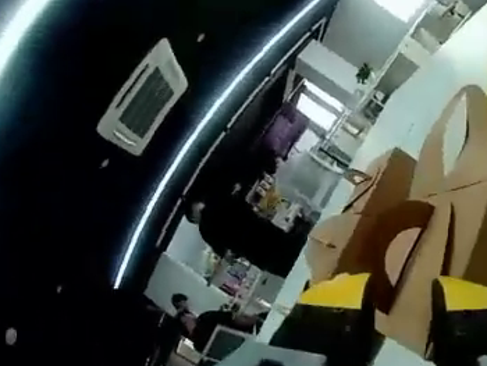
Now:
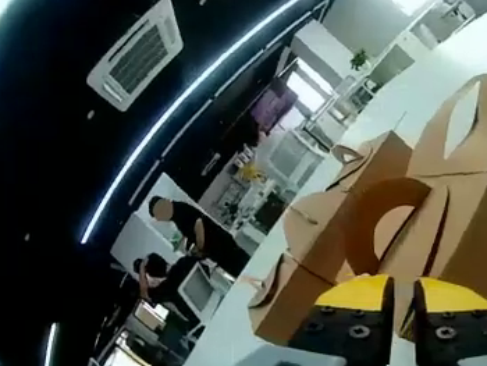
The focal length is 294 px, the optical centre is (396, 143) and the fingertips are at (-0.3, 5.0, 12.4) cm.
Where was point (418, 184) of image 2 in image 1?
[421, 205]
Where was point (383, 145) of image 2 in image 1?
[389, 163]
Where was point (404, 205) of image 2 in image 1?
[411, 227]
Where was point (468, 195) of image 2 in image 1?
[471, 209]
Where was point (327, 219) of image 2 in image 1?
[344, 243]
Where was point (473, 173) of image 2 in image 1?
[474, 184]
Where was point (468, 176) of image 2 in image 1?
[469, 188]
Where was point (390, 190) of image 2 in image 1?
[395, 214]
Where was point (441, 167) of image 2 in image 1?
[442, 184]
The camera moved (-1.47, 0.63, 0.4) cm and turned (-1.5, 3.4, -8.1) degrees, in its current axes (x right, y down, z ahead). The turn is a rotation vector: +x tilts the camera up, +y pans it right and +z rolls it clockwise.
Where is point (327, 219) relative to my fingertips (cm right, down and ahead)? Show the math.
Same point in image 1: (344, 243)
Lens distortion: too large to triangulate
Estimated depth ≈ 30.3 cm
Right of the camera ≈ -7.4 cm
Down from the camera ≈ 8.1 cm
Offset = (right, down, depth) - fingertips = (-7.4, 8.1, 30.3) - (-0.3, 5.0, 12.4) = (-7.1, 3.1, 17.9) cm
Between the fingers? no
